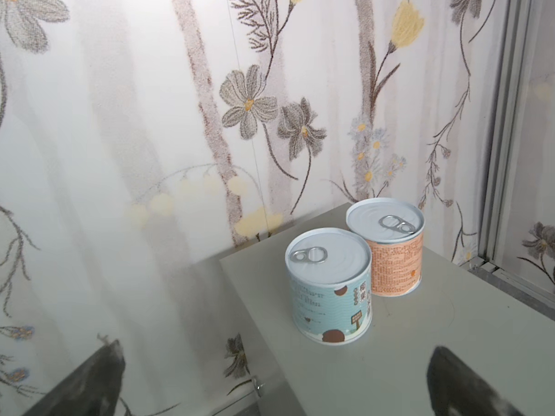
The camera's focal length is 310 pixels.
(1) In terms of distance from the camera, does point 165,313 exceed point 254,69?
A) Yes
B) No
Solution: A
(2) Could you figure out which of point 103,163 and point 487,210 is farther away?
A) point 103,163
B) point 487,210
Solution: B
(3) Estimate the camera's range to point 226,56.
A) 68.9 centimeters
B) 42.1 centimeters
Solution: B
